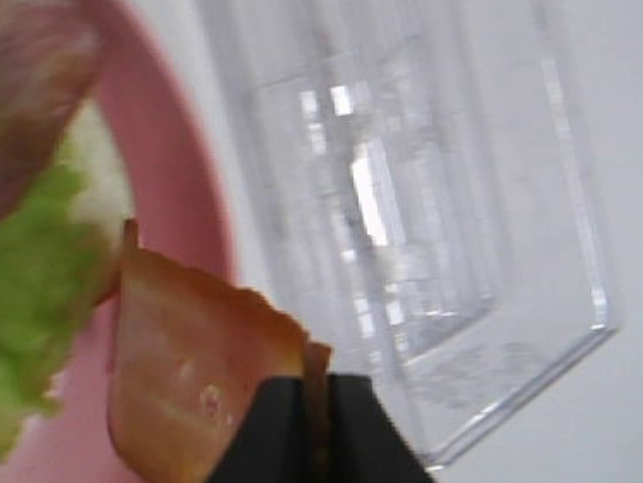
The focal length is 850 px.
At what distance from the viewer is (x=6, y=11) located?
0.606ft

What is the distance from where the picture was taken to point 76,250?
0.654ft

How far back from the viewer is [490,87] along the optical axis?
373 millimetres

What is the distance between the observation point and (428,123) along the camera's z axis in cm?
34.2

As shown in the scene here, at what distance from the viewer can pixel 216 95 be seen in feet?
0.870

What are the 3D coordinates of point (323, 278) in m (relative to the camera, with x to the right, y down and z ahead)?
(0.001, 0.013, 0.296)

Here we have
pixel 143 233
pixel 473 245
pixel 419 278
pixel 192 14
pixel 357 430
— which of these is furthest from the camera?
pixel 473 245

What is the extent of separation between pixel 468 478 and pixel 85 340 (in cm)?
19.7

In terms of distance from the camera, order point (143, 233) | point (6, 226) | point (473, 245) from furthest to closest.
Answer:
point (473, 245) → point (143, 233) → point (6, 226)

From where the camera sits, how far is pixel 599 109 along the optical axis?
1.467 feet

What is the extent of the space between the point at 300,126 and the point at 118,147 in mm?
85

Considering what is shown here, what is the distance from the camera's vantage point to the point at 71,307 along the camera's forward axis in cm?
19.9

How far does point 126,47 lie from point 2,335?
76 mm

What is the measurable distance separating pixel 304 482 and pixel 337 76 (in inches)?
8.74

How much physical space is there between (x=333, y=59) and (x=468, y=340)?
12.8cm

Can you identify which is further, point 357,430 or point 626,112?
point 626,112

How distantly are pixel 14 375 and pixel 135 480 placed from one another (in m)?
0.050

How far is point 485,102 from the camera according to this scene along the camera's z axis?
370mm

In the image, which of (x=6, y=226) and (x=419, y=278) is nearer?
(x=6, y=226)

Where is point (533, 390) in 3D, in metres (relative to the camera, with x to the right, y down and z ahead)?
(0.072, 0.050, 0.292)

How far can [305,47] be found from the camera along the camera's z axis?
29.3cm

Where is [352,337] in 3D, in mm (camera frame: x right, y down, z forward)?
(11, 34, 305)
